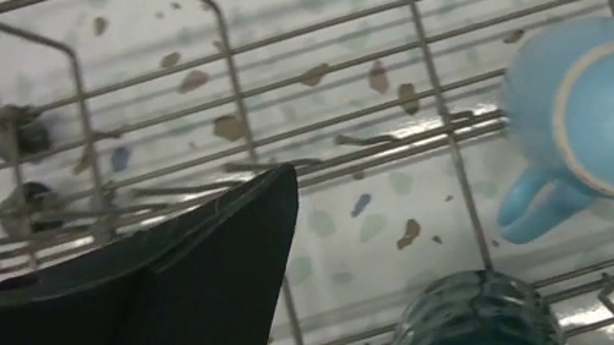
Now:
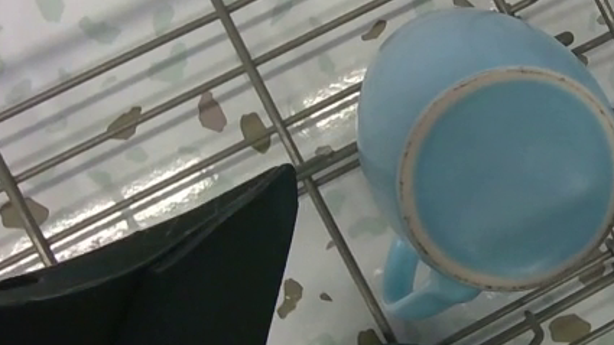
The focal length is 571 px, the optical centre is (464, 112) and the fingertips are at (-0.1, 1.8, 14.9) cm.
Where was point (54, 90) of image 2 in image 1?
[269, 40]
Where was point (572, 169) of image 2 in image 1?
out of view
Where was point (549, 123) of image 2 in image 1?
out of view
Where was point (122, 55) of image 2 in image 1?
[323, 22]
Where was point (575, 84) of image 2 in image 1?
out of view
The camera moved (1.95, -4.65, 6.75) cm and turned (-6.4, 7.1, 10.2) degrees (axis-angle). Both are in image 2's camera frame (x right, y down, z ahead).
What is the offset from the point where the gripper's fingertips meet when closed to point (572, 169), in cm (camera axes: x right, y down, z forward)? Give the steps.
Match in image 1: out of view, so can't triangulate
Depth by eye ≈ 13.7 cm
Right of the camera = (x − centre x) × depth / focal length = (572 − 464) × 13.7 / 571 = 2.6 cm
Down from the camera = (y − centre y) × depth / focal length = (169 − 112) × 13.7 / 571 = 1.4 cm
Offset = (right, down, depth) − fingertips = (2.6, 1.4, 13.7) − (-0.1, 1.8, 14.9) = (2.7, -0.4, -1.2) cm
Between the fingers? maybe
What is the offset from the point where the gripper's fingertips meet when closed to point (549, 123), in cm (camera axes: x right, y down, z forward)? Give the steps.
Match in image 1: out of view, so can't triangulate
Depth by eye ≈ 13.6 cm
Right of the camera = (x − centre x) × depth / focal length = (549 − 464) × 13.6 / 571 = 2.0 cm
Down from the camera = (y − centre y) × depth / focal length = (123 − 112) × 13.6 / 571 = 0.3 cm
Offset = (right, down, depth) − fingertips = (2.0, 0.3, 13.6) − (-0.1, 1.8, 14.9) = (2.1, -1.5, -1.3) cm
Between the fingers? no
